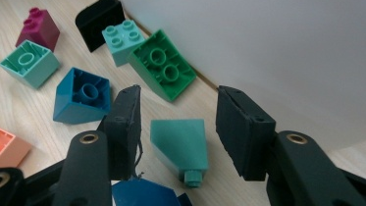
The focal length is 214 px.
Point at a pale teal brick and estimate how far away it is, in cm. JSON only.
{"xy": [122, 39], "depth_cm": 18.3}
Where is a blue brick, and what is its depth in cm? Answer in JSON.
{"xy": [81, 96], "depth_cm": 15.4}
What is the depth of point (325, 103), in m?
0.10
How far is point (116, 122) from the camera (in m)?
0.07
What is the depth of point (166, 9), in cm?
15.0
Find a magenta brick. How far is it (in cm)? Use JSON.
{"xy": [39, 26], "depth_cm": 19.1}
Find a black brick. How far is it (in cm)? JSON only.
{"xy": [99, 17], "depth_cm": 19.1}
